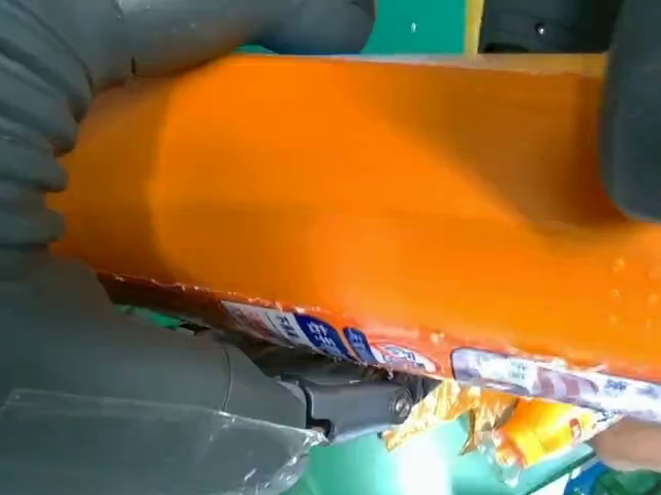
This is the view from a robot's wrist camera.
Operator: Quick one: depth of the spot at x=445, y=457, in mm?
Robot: 514 millimeters
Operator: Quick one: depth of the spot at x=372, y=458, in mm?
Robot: 458 millimeters
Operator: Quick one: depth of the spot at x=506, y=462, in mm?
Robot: 477 millimeters
